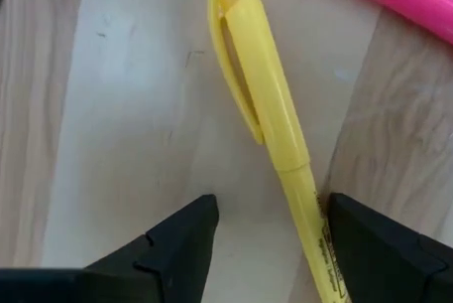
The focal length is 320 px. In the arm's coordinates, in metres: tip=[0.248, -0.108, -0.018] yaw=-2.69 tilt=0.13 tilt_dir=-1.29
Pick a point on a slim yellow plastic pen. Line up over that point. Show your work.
Slim yellow plastic pen: pixel (273, 131)
Where the gripper would land: (272, 210)
Gap right in the image ≈ -0.003 m
Gap up in the image ≈ 0.029 m
Image right, in the arm's axes = (cos(yaw), sin(yaw)) = (cos(-2.69), sin(-2.69)) = (-0.900, -0.436)
Image up, in the arm's axes = (-sin(yaw), cos(yaw)) = (0.436, -0.900)
Move = gap right × image right + gap up × image up = -0.003 × (-0.900, -0.436) + 0.029 × (0.436, -0.900) = (0.015, -0.025) m
Target = tip + move = (0.248, -0.108) + (0.015, -0.025) = (0.263, -0.133) m
Length of the move = √(0.015² + (-0.025)²) = 0.029 m
Lined up to begin with (within 0.02 m)? 0.029 ≥ 0.02, so no
